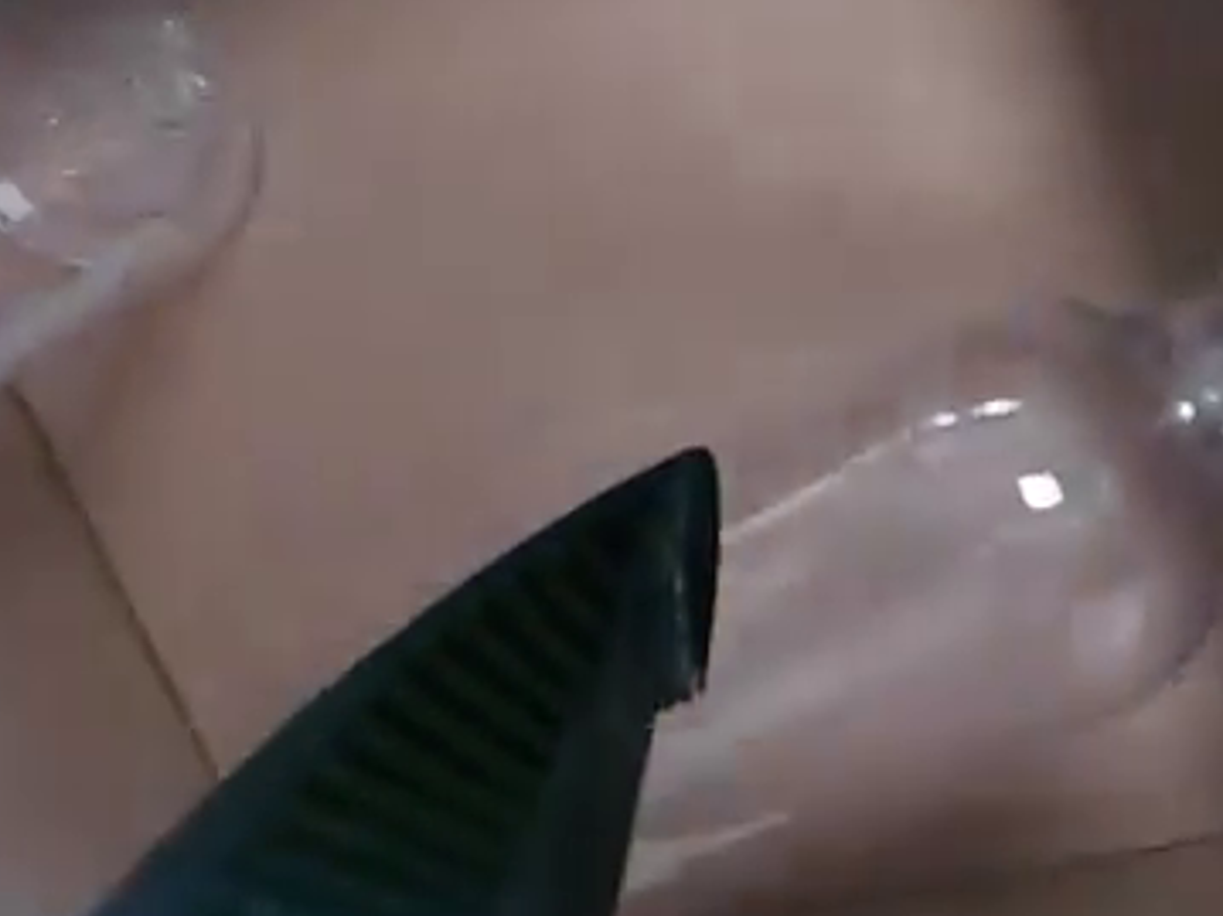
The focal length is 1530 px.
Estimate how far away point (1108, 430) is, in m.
0.165
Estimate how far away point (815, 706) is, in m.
0.182
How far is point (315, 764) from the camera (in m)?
0.097
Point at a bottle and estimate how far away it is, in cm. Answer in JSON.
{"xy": [982, 553], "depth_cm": 17.2}
